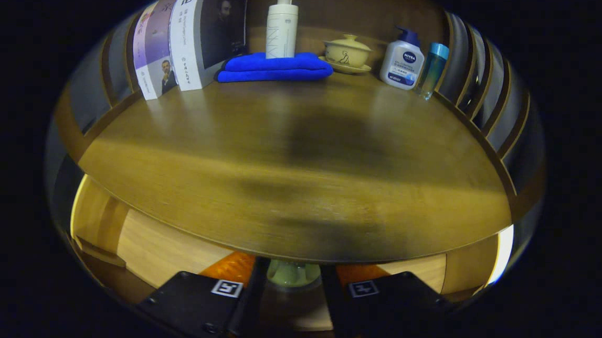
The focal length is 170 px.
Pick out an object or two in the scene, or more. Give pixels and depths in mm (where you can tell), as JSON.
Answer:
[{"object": "blue-capped bottle", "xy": [433, 71]}, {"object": "wooden countertop", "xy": [293, 149], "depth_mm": 100}, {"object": "drawer", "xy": [162, 249], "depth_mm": 135}, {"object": "white pump bottle", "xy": [282, 24]}, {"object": "lidded cream cup", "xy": [347, 53], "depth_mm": 181}, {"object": "folded blue towel", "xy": [275, 67], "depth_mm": 161}]

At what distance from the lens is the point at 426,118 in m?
0.159

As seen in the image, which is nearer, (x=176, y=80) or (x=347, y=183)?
(x=347, y=183)

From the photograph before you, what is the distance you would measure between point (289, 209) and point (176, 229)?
0.057 m

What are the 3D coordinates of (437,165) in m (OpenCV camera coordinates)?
(0.108, -0.004, 0.104)

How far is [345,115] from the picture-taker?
132 millimetres

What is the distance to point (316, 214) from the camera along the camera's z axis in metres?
0.074

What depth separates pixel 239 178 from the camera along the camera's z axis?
0.272 ft

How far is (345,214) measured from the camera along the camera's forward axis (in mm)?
75

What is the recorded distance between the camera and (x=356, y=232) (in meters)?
0.069

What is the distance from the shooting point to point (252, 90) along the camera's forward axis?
0.153 meters

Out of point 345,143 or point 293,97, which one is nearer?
point 345,143

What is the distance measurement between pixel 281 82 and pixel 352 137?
4.77 inches

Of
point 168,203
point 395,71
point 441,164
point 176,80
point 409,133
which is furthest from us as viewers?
point 395,71

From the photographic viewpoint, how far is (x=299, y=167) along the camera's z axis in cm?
9.1

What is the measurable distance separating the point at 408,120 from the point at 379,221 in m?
0.132

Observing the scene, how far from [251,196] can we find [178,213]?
4.0 centimetres

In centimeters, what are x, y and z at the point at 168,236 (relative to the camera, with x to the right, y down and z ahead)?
(-16.4, 9.4, 14.9)
